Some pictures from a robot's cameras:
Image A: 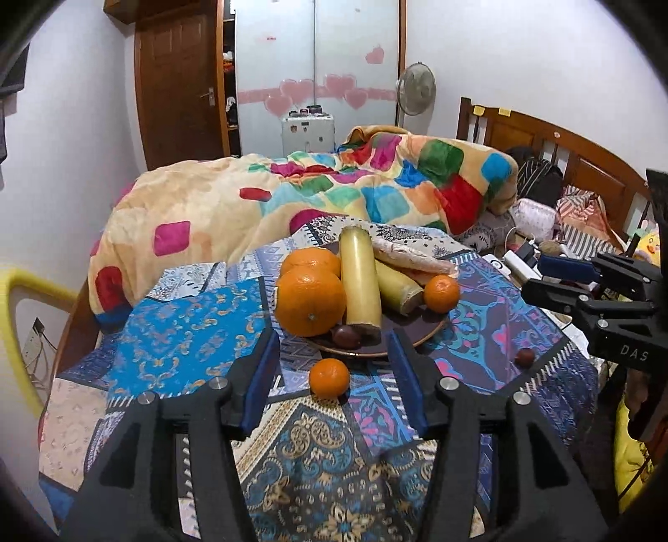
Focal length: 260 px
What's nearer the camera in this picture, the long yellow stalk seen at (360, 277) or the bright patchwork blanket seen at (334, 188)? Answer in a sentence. The long yellow stalk is nearer.
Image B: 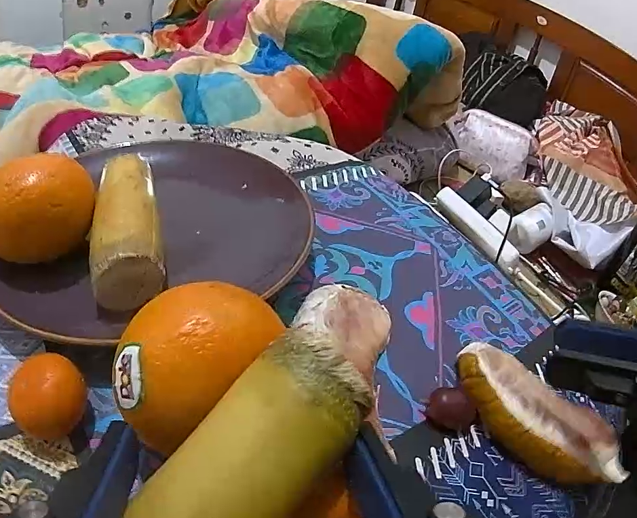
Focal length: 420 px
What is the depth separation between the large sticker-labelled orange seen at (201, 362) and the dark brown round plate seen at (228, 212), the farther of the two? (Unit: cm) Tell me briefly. Estimated 14.0 cm.
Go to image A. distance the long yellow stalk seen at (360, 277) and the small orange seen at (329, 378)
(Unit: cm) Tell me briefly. Approximately 9.7 cm.
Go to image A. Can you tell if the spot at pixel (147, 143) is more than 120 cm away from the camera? Yes.
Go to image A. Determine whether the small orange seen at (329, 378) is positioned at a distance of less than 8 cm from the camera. No.
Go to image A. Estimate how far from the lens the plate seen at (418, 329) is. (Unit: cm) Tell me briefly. Approximately 23.0 cm.
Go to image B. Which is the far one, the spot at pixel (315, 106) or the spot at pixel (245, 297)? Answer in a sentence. The spot at pixel (315, 106) is more distant.
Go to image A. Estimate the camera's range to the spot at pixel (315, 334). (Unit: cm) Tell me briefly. Approximately 21.1 cm.
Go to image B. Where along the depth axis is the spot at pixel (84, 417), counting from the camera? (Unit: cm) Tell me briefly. 13.6 cm from the camera.
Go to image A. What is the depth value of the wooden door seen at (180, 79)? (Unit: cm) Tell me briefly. 157.0 cm from the camera.
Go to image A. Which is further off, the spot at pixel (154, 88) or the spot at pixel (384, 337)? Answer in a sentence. The spot at pixel (154, 88) is the more distant one.
